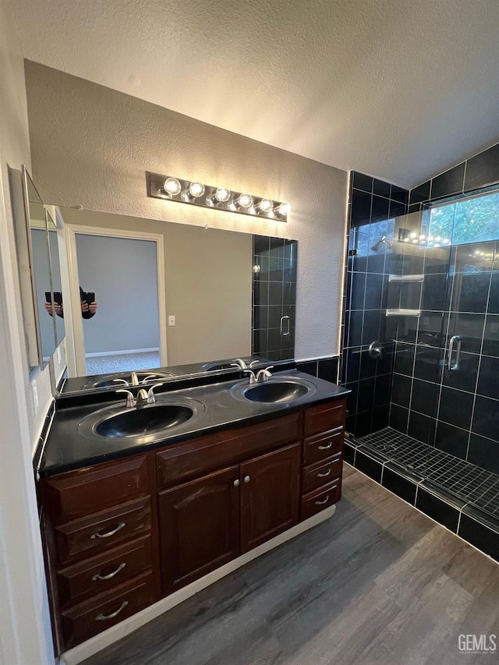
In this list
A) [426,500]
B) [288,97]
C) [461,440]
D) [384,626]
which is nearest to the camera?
[384,626]

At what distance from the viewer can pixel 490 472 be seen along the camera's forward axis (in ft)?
7.38

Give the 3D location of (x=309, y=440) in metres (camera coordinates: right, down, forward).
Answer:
(0.34, 0.61, 1.60)

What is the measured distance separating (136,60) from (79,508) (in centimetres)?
182

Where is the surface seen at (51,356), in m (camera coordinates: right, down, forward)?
(-0.78, 0.10, 1.12)

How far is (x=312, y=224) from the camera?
2143mm

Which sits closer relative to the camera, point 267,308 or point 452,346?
point 267,308

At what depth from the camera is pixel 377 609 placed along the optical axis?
4.32ft

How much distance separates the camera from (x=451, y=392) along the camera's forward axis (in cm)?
250

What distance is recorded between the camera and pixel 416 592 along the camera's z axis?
139 centimetres

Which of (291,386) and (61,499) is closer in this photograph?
(61,499)

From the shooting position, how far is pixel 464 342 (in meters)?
2.41

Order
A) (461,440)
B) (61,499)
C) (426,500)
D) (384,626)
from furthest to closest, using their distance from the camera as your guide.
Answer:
1. (461,440)
2. (426,500)
3. (384,626)
4. (61,499)

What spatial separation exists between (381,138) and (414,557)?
2.57m

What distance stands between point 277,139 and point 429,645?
8.77 feet

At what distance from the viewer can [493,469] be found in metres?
2.25

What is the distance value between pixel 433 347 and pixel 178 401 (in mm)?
2349

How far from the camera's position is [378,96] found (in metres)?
1.56

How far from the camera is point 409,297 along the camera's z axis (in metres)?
2.72

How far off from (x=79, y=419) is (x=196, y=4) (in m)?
1.73

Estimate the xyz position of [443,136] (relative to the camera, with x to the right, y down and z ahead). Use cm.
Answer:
(133, -134, 194)

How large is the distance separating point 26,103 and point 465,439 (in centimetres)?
357
